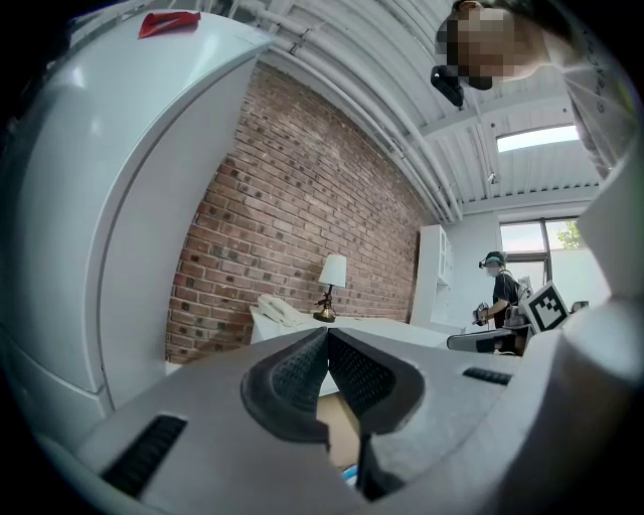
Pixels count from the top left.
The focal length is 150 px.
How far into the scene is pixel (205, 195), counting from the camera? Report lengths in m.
0.592 meters, roughly.
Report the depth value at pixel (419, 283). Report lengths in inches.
The camera is 63.2 inches from pixel (419, 283).
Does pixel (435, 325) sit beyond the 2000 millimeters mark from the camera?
No
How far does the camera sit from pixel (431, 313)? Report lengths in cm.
It's about 138.7 centimeters away.
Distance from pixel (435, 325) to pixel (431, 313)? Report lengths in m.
Estimated: 0.137 meters.
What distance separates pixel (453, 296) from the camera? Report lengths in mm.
2058 millimeters, roughly.
